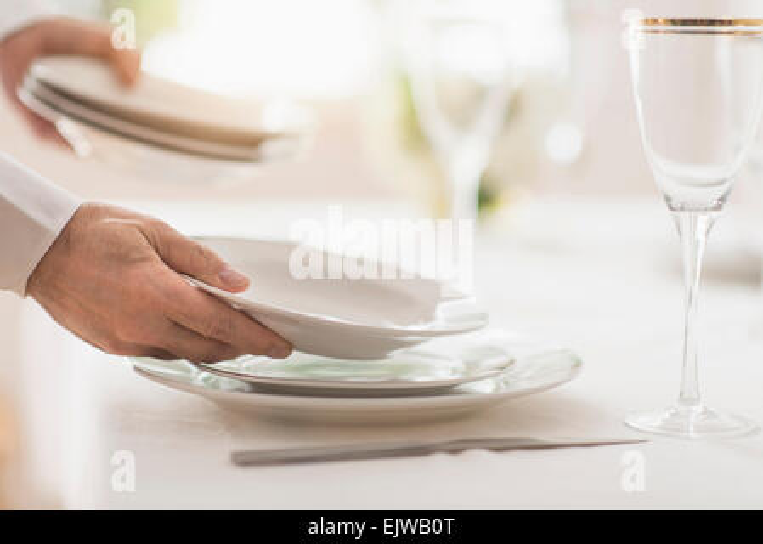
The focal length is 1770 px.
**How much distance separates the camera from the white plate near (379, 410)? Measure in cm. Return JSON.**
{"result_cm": 101.3}

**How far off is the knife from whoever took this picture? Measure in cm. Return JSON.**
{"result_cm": 98.9}

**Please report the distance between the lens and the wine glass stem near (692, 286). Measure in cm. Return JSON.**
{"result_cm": 107.1}

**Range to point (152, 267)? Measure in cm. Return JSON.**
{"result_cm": 105.0}

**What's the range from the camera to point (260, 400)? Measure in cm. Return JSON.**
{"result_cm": 100.5}

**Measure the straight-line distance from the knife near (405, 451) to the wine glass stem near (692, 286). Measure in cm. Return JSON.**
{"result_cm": 21.3}

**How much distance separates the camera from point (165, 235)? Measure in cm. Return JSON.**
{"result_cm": 106.6}

